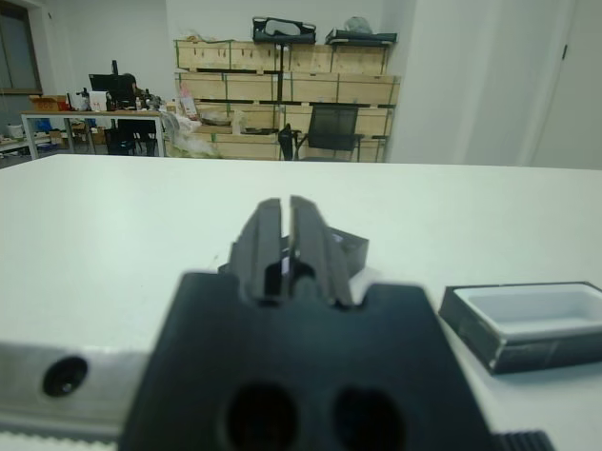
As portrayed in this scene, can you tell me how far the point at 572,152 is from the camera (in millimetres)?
2105

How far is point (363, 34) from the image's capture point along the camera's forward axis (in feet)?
7.804

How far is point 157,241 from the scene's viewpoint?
26.9cm

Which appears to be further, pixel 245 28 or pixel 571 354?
pixel 245 28

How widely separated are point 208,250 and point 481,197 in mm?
420

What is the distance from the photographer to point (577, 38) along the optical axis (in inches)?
80.56

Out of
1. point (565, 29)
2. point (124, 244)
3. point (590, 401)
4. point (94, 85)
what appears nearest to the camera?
point (590, 401)

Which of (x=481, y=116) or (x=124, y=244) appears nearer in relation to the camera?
(x=124, y=244)

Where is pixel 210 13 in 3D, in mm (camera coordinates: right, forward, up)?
(-828, 2532, 1953)

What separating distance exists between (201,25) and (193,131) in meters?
1.035

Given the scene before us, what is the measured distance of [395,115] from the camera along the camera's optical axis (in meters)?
2.467

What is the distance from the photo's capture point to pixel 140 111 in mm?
2581

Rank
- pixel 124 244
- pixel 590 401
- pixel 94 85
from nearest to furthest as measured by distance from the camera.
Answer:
1. pixel 590 401
2. pixel 124 244
3. pixel 94 85

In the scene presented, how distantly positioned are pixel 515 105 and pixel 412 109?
827 mm

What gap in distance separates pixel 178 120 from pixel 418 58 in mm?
2063

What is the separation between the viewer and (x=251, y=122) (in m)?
2.638

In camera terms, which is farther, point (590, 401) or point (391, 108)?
point (391, 108)

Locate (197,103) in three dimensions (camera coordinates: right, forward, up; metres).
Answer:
(-0.966, 2.574, 1.145)

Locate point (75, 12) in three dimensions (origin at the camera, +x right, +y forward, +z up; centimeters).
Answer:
(-248.4, 287.7, 235.8)

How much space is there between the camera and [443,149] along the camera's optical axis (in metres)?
2.559

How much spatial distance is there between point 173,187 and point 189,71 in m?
2.573

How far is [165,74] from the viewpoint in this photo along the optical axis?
307.9cm

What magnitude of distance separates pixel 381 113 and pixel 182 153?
1808mm
